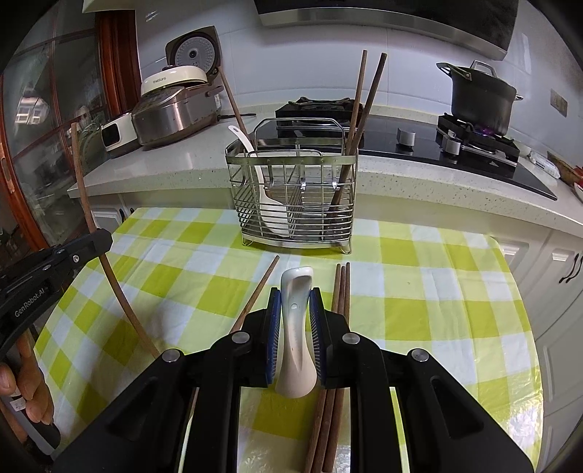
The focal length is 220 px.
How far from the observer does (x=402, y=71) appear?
57.8 centimetres

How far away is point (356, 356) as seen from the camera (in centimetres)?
6.8

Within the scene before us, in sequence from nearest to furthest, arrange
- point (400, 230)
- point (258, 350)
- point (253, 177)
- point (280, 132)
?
point (258, 350)
point (253, 177)
point (400, 230)
point (280, 132)

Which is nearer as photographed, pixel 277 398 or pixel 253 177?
pixel 277 398

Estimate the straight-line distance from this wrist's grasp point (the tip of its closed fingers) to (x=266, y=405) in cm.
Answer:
12.5

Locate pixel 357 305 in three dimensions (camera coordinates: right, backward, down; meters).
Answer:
(0.076, -0.248, 0.075)

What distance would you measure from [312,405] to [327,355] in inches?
5.68

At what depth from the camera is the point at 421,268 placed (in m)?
0.280

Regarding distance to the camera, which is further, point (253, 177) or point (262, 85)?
point (262, 85)

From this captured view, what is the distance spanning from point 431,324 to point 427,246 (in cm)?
14.2

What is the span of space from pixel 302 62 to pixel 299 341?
900mm

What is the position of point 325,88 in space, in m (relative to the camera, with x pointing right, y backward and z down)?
(0.123, -0.706, -0.578)

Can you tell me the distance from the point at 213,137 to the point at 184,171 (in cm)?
24.7

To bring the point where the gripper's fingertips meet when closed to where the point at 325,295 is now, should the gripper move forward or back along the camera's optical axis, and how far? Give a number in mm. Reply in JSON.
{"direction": "forward", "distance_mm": 134}

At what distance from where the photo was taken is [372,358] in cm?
6.5

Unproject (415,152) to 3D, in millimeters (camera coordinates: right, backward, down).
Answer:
(226, -345, -163)

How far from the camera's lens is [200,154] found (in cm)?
43.4

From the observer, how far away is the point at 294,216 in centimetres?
27.8

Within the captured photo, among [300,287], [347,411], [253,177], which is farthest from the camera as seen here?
[253,177]

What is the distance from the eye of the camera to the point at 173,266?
318mm

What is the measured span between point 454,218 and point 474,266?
0.095 meters

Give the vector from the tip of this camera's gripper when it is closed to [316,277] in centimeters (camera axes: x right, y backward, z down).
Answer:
(2.9, -15.7, 1.1)

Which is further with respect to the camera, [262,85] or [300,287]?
[262,85]

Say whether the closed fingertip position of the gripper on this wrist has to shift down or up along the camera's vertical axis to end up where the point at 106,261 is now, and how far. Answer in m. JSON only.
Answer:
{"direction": "up", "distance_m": 0.020}

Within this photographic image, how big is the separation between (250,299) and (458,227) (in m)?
0.371

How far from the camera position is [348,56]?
1.956 feet

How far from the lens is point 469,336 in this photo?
0.188m
